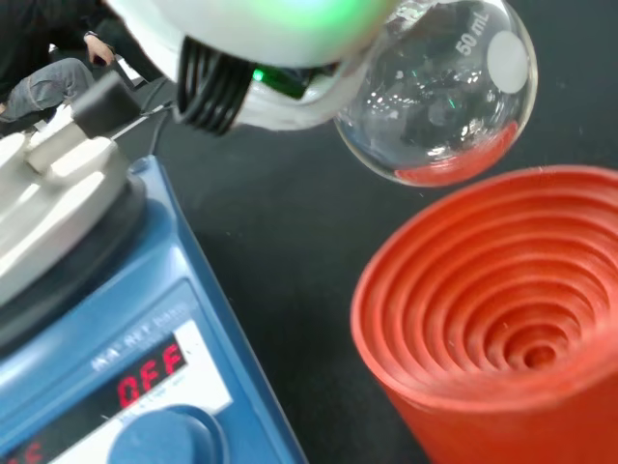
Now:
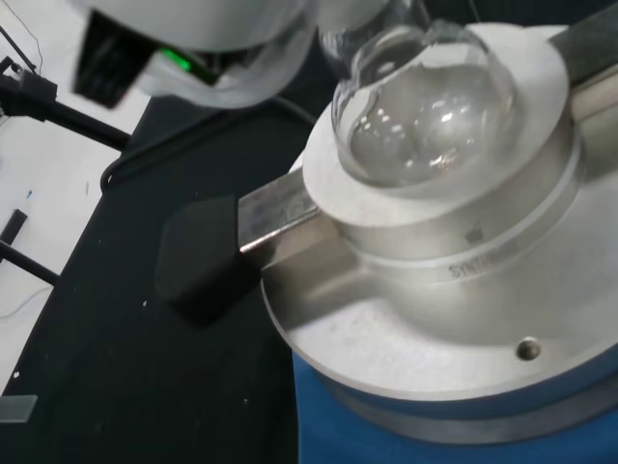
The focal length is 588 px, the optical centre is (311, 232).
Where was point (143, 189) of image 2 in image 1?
out of view
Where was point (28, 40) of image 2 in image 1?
out of view
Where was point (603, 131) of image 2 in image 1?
[64, 175]
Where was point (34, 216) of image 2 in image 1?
out of view
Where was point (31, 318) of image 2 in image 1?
out of view
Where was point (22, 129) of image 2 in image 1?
out of view
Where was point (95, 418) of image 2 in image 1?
out of view
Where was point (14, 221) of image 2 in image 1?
out of view
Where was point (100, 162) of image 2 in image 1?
out of view
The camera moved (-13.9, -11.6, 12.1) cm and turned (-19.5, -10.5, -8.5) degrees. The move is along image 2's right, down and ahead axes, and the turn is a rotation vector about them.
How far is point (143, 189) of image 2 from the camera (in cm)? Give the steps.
Same point in image 1: out of view, so can't triangulate
Estimated depth ≈ 46.6 cm
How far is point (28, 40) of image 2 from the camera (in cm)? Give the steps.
Same point in image 1: out of view, so can't triangulate
Estimated depth ≈ 331.9 cm
